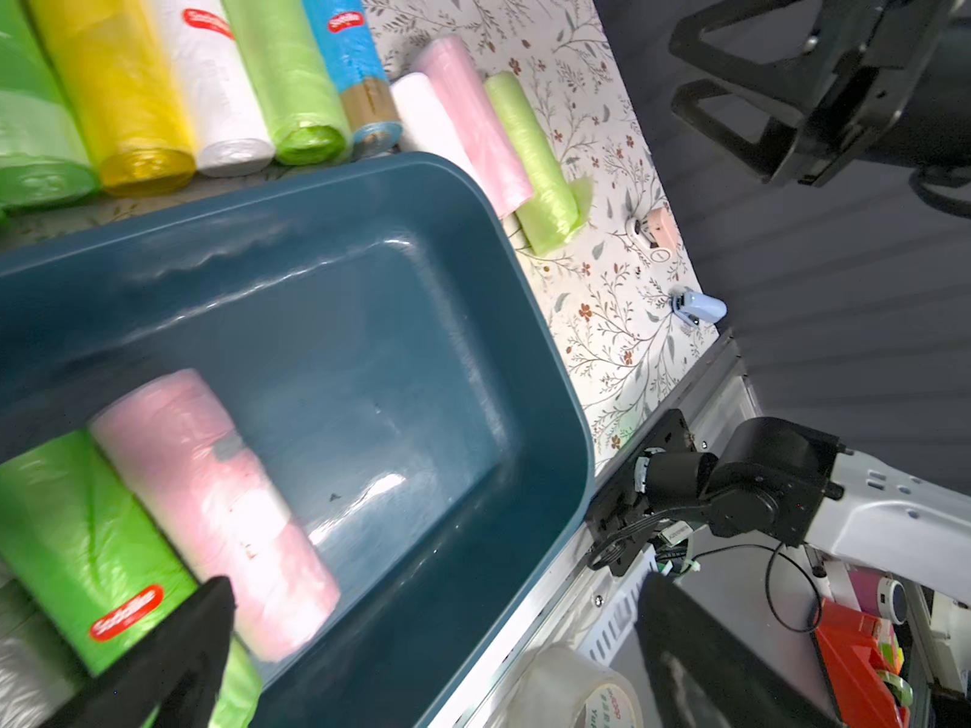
Q1. Say someone nudges the bright green roll seen at (301, 107) straight toward the middle of the picture. Would it slide right or left?
[A] right
[B] left
A1. [A] right

Q2. If the yellow roll seen at (99, 39) and the bright green roll seen at (301, 107) traded places in a tray, with the yellow roll seen at (99, 39) moving to where the bright green roll seen at (301, 107) is, which way in the image would the yellow roll seen at (99, 39) move, right or left?
[A] left
[B] right
A2. [B] right

Q3. Does hugging the right side of the frame give more or less clearance from the yellow roll seen at (99, 39) than hugging the left side?
[A] less
[B] more
A3. [B] more

Q4. Were the pink roll seen at (168, 438) dragged directly toward the gripper, would it drift right or left in this view?
[A] left
[B] right
A4. [B] right

Q5. Is the horizontal gap from the pink roll seen at (168, 438) to the right edge bigger than half the image width?
[A] yes
[B] no
A5. [A] yes

